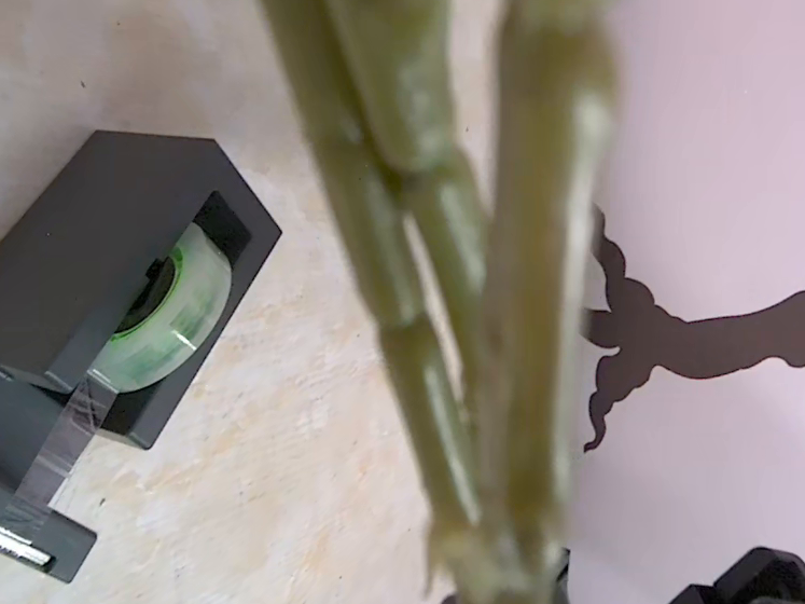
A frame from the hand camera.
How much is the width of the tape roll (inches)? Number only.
0.8

